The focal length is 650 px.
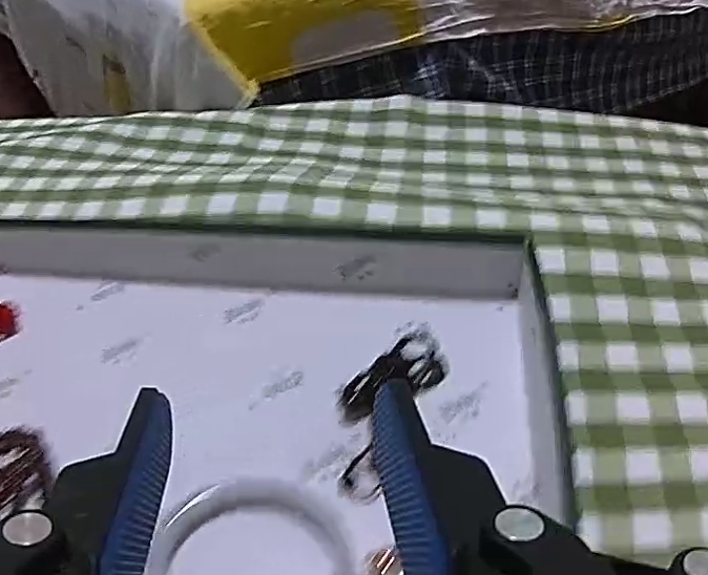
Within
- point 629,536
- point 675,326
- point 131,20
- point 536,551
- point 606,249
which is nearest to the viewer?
point 536,551

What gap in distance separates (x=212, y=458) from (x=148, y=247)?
0.116m

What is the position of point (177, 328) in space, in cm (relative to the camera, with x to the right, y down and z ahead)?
(-8.1, 2.0, 28.8)

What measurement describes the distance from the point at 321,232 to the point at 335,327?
43 mm

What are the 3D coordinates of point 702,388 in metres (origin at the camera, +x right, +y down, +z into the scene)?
(0.157, 0.047, 0.255)

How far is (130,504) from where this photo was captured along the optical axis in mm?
86

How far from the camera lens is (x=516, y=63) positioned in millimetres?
672

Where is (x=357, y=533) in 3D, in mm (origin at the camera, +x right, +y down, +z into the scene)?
(3, 86, 214)

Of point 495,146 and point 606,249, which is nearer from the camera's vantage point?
point 606,249

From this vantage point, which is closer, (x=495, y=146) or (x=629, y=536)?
(x=629, y=536)

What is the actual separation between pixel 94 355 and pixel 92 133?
0.791 ft

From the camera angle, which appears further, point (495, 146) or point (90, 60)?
point (90, 60)

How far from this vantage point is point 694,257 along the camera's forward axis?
0.316 metres

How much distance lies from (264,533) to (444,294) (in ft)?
0.460

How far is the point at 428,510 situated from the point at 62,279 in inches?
11.08

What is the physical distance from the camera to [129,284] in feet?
1.023

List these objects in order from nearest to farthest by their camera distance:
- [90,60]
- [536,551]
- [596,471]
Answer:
1. [536,551]
2. [596,471]
3. [90,60]

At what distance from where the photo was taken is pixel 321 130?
46.1 centimetres

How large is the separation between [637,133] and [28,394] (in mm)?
446

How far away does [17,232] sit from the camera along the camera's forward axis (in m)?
0.305

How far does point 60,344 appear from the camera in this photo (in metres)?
0.280

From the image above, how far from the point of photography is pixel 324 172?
404 millimetres

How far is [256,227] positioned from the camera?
0.296m
